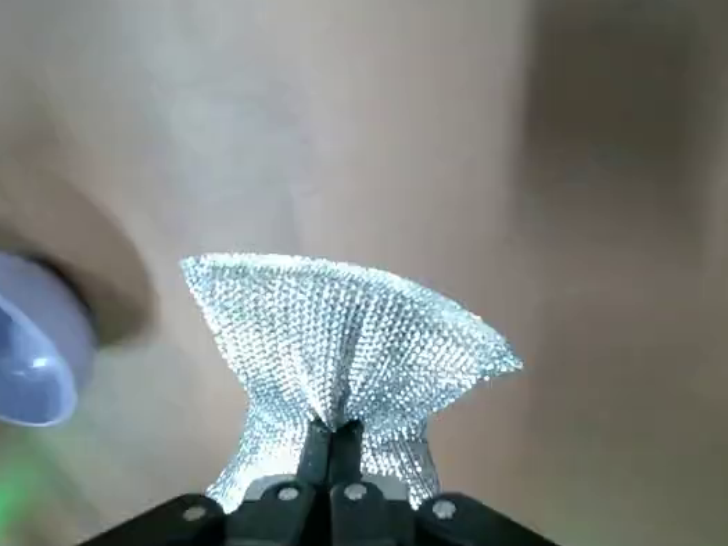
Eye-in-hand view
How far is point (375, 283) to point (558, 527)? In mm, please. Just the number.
349
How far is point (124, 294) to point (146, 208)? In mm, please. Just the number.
81
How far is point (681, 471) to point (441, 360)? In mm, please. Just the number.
282
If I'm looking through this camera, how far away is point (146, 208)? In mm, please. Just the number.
321
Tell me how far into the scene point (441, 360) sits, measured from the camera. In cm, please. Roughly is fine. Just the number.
14
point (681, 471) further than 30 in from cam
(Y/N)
N
